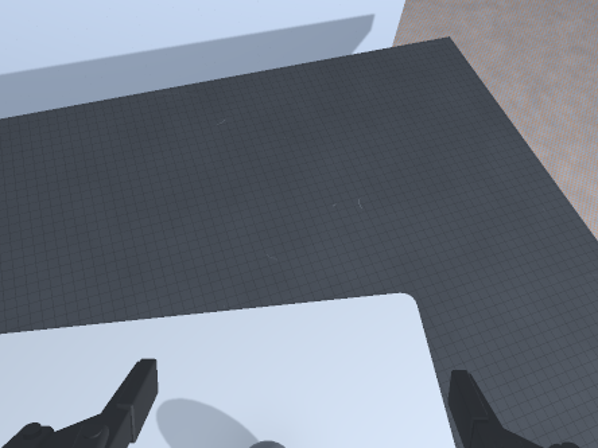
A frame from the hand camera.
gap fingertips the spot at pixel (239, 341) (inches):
10.4
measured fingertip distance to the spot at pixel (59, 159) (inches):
16.4
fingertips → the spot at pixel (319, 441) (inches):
9.8
